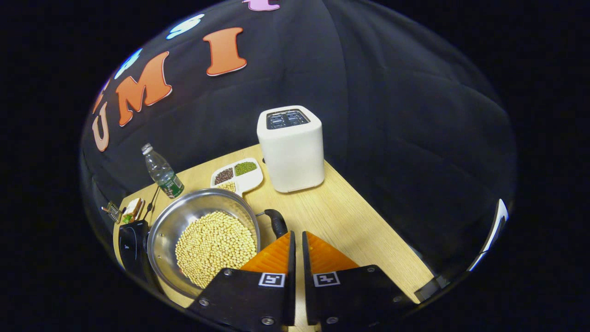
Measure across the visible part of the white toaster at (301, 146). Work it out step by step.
Real size ≈ 10.8 cm
Edge pixels: (262, 154), (323, 142)
Apparent size = √((323 - 262)² + (154 - 142)²) = 62 px
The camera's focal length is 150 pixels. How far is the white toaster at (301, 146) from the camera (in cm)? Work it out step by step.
Depth = focal length · real size / apparent size = 150 · 10.8 / 62 = 26.1 cm
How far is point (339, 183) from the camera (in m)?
0.32
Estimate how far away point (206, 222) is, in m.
0.26
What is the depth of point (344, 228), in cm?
22.1
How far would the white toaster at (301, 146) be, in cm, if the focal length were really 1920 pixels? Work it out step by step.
Depth = focal length · real size / apparent size = 1920 · 10.8 / 62 = 334.5 cm
